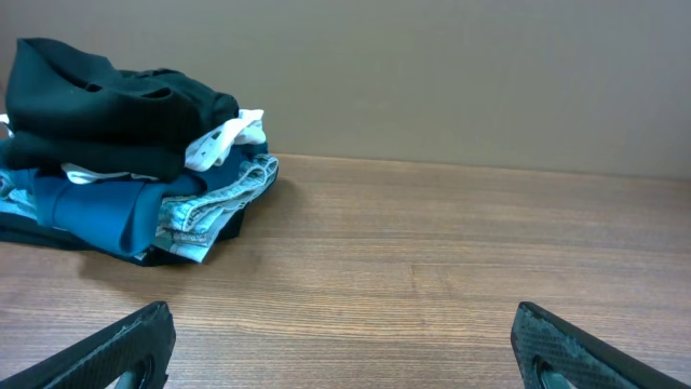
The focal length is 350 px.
Depth comparison of point (585, 199) and point (322, 217): the farther is point (585, 199).
Looking through the camera, point (205, 40) is about 0.53 m away.
Given point (177, 86) and point (392, 228), the farther one from the lens is point (392, 228).
Point (76, 80) lies at roughly 0.32 m from the camera.
The camera sees point (627, 364) at a depth of 0.06 m.
The estimated distance from point (177, 86) to point (322, 217) is 0.22 m.
